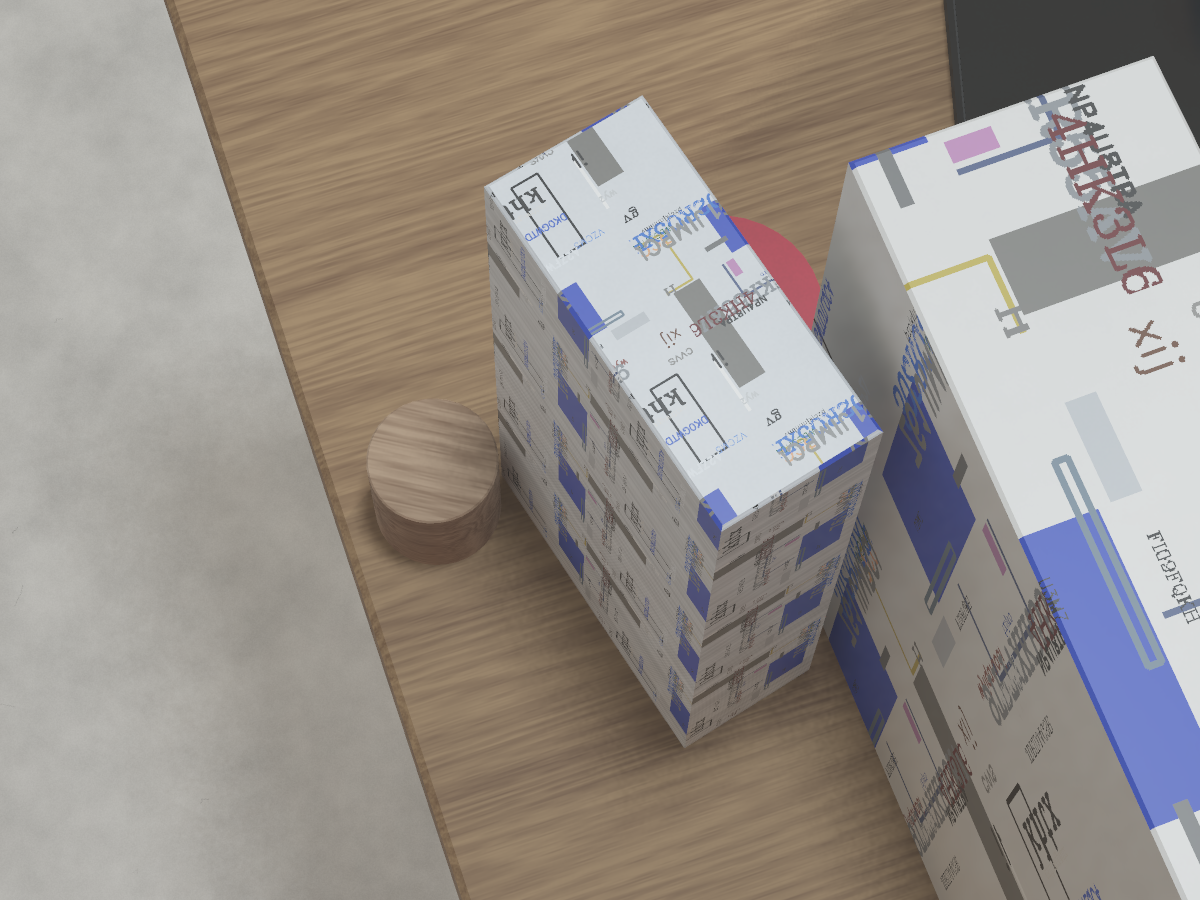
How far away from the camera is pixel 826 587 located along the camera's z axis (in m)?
0.652

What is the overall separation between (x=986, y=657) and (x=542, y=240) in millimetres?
121

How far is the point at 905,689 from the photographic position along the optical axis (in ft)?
2.163

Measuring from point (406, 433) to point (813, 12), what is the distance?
0.576 ft

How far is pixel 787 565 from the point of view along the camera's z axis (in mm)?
609

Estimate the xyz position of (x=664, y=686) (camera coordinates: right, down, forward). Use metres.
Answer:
(0.016, 0.057, 0.696)

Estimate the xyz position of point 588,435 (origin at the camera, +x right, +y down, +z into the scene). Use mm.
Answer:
(-2, -3, 614)

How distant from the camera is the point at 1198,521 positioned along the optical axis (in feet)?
1.705

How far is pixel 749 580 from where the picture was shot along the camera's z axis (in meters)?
0.600

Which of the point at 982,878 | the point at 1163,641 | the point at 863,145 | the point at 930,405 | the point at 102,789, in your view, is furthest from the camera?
the point at 102,789

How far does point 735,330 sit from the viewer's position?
1.849 ft

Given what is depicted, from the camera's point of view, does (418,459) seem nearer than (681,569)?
No

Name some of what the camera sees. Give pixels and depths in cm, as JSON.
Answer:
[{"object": "box", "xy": [669, 418], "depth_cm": 55.7}]

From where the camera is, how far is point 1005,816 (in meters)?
0.606

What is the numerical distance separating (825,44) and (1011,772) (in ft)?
0.871

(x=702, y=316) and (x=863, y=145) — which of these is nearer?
(x=702, y=316)

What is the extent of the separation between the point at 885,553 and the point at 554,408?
7.9cm

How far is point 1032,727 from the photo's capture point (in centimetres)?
55.7
